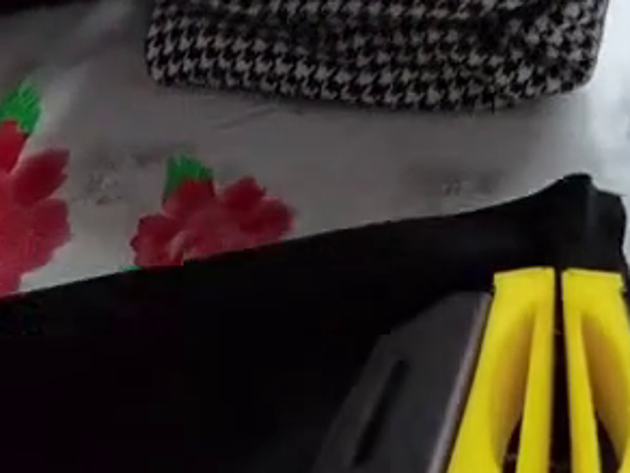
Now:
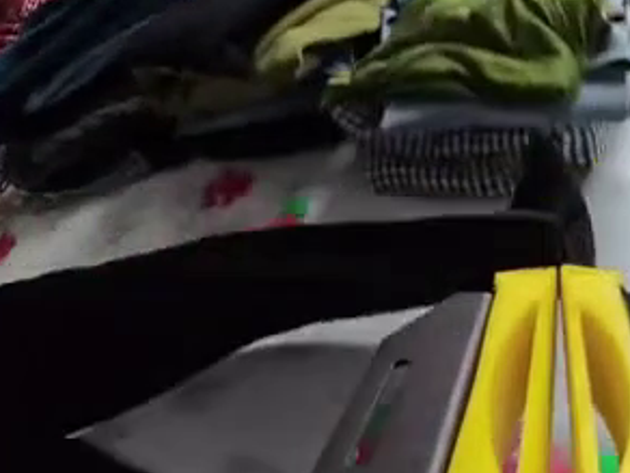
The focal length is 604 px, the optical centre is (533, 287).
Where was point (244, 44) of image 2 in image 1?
out of view
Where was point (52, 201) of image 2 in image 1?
out of view
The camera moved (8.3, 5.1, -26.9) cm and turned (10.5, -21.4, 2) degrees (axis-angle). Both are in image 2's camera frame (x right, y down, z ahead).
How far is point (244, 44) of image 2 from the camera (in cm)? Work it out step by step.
Match in image 1: out of view, so can't triangulate
Depth ≈ 55.8 cm
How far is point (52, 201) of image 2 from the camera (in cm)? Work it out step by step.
Match in image 1: out of view, so can't triangulate
Depth ≈ 79.6 cm
